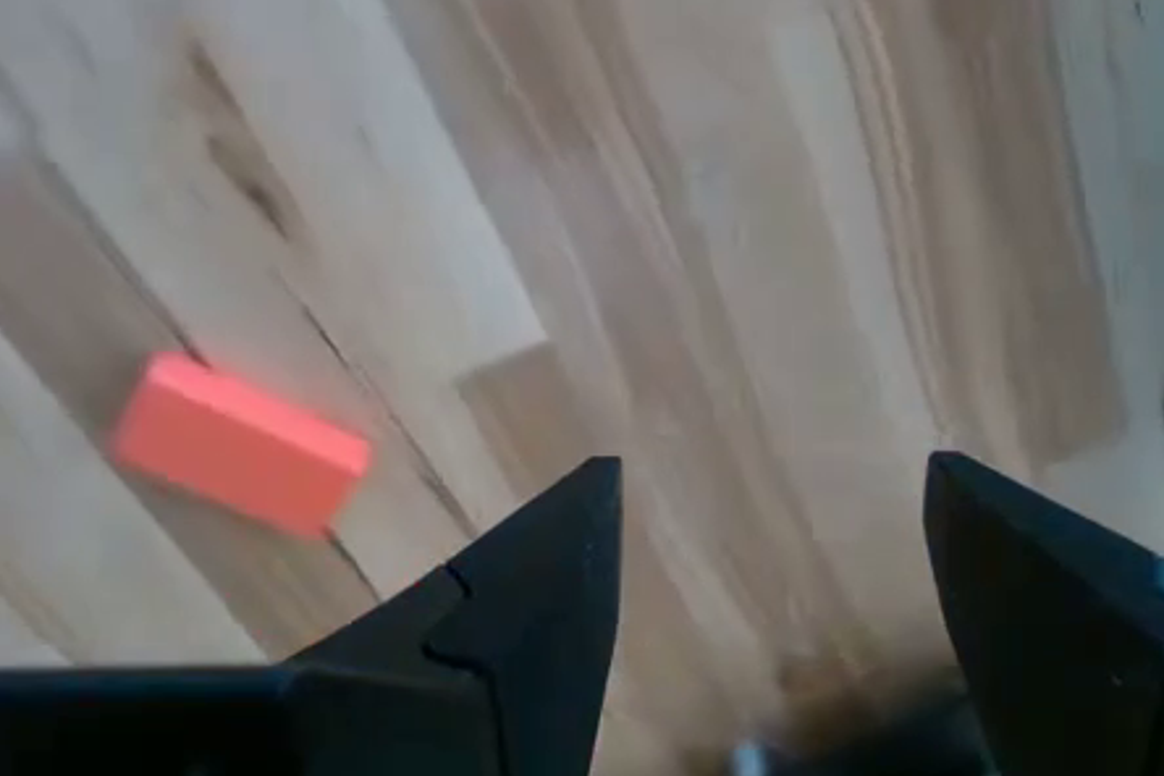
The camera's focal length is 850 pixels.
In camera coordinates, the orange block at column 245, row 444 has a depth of 232 mm.
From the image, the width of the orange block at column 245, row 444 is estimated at 34 mm.
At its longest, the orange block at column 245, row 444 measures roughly 62 mm.
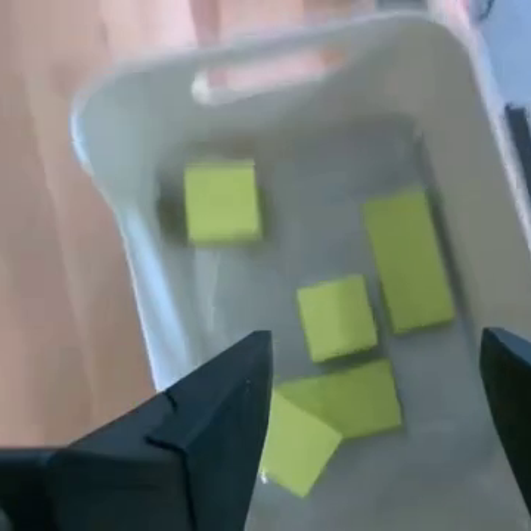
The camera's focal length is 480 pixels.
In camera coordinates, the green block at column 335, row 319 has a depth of 206 mm.
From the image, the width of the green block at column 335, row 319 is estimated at 31 mm.
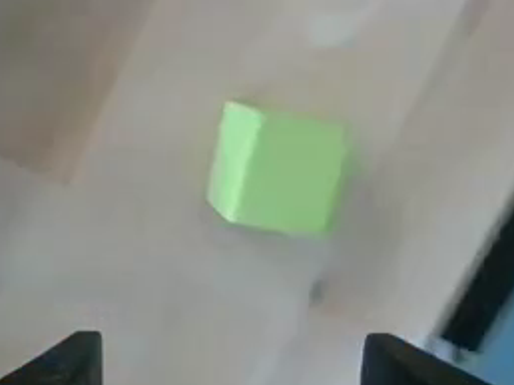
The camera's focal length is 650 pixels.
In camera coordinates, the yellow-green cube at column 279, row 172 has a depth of 171 mm.
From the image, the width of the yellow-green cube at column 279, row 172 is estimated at 39 mm.
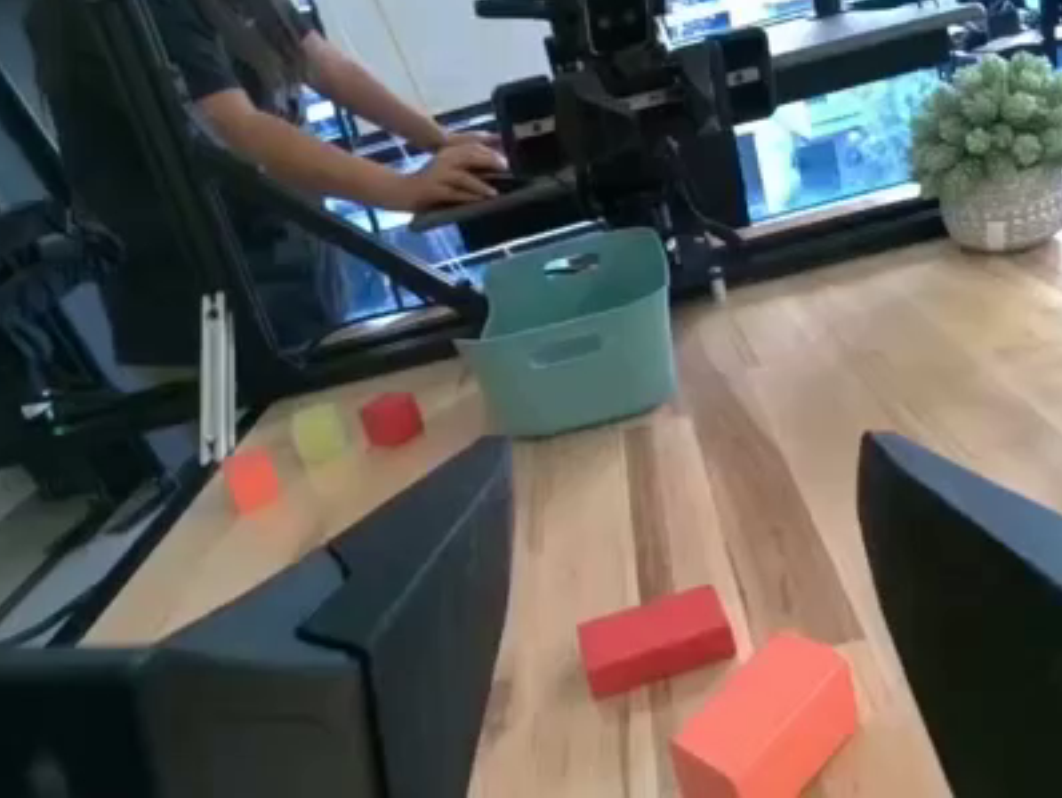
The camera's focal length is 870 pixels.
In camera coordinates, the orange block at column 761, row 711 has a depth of 278 mm.
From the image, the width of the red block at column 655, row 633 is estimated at 29 mm.
